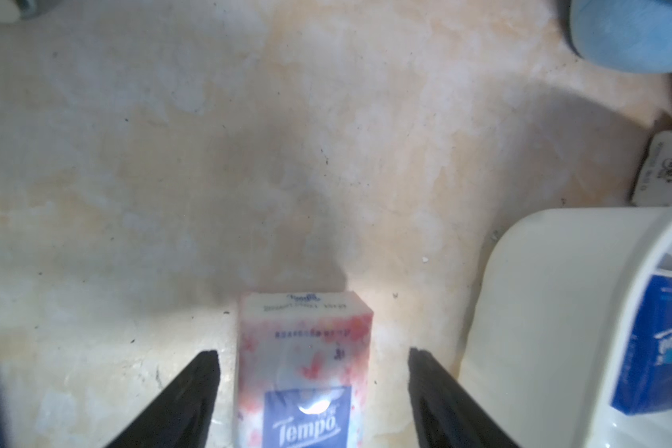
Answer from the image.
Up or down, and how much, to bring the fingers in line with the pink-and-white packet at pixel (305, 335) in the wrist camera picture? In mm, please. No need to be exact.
9mm up
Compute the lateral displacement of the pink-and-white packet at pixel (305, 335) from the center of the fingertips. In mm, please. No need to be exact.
5mm to the left
